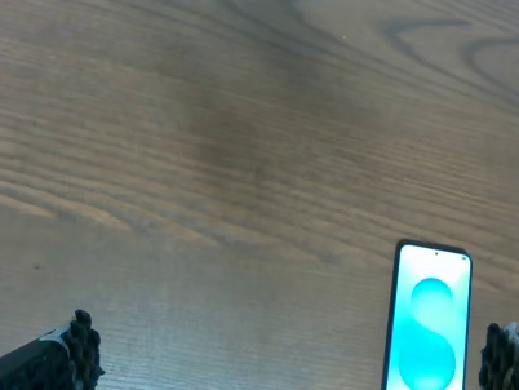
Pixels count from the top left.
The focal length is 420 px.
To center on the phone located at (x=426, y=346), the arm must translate right.
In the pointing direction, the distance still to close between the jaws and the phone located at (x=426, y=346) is 211 millimetres.
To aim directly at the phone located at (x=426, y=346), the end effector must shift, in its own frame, down.
